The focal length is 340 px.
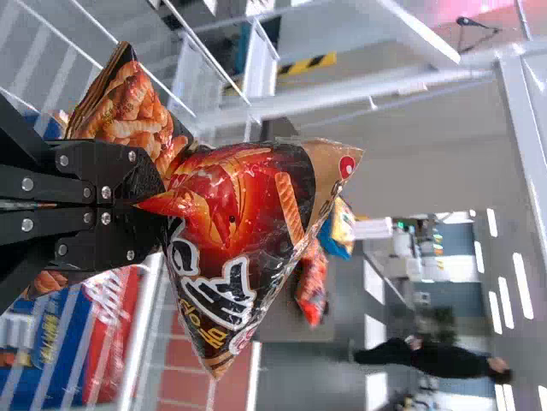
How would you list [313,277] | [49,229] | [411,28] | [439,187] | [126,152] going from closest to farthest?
[49,229] < [126,152] < [411,28] < [313,277] < [439,187]

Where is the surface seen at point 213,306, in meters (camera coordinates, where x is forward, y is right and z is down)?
(0.168, -0.032, 0.051)

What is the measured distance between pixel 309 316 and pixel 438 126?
0.947 m

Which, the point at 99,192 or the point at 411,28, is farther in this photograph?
the point at 411,28

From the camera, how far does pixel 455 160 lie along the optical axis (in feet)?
4.818

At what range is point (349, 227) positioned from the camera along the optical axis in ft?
4.597

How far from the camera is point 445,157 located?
1466mm

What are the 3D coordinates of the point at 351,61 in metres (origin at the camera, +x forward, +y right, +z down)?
(1.781, 0.395, -0.757)

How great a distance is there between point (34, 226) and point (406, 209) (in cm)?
200.8

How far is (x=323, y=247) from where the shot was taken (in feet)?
4.619

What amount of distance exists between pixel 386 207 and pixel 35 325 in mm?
1866

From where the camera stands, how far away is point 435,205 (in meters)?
1.860

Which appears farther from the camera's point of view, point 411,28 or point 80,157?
point 411,28

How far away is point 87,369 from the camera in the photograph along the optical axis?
12.20 inches

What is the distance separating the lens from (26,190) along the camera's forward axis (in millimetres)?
97

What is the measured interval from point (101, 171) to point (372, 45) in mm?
1906

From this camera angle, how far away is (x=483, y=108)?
4.429ft

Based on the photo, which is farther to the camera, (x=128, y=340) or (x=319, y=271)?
(x=319, y=271)

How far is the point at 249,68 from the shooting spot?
5.206ft

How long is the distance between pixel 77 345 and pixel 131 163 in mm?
248

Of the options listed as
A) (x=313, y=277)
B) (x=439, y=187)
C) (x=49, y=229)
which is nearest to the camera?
(x=49, y=229)

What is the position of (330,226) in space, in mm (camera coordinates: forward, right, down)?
(1340, 210, 91)

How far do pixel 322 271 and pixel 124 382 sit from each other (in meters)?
0.994
